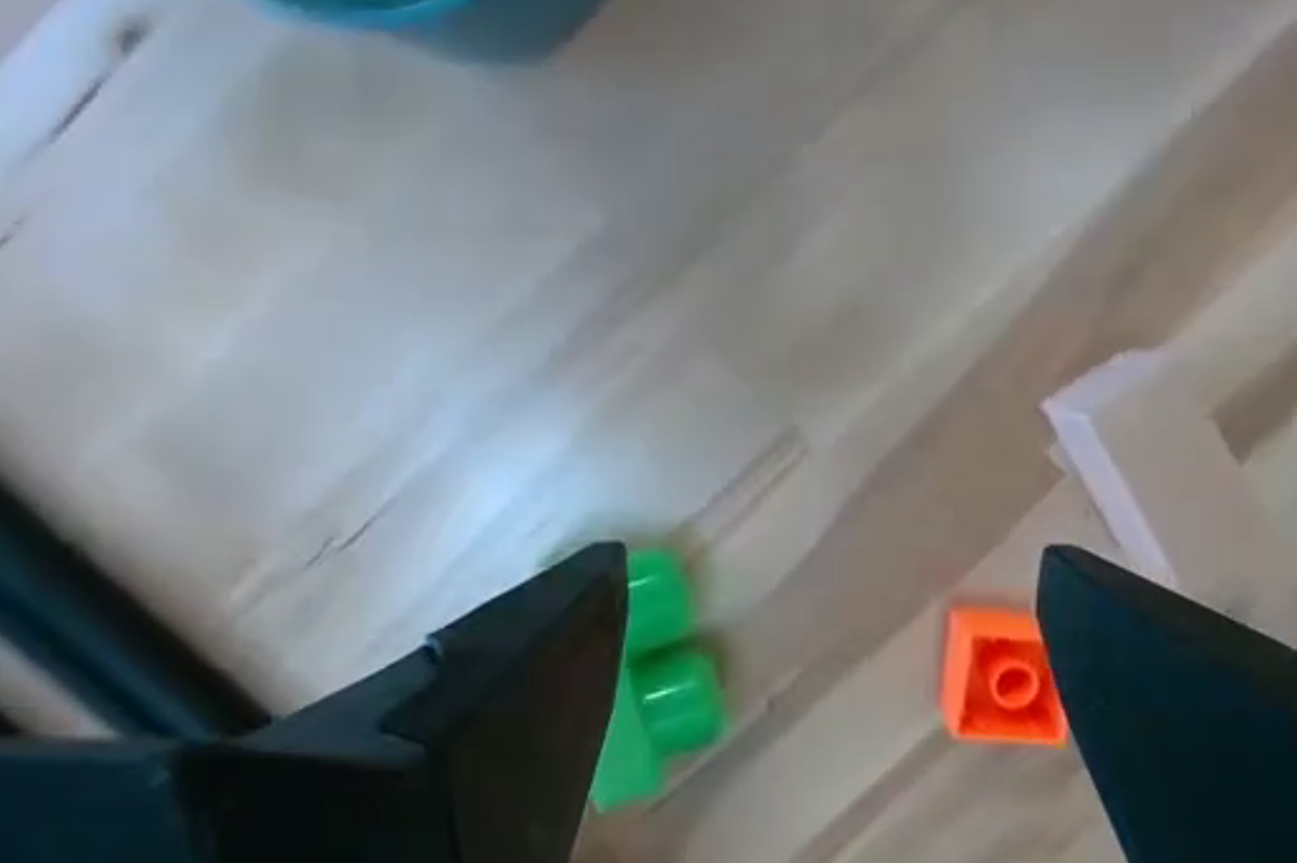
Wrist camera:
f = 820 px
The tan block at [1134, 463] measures 39mm across.
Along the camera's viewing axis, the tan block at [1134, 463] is 226mm out.
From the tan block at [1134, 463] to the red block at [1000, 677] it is 71mm.
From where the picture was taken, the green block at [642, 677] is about 221mm away.
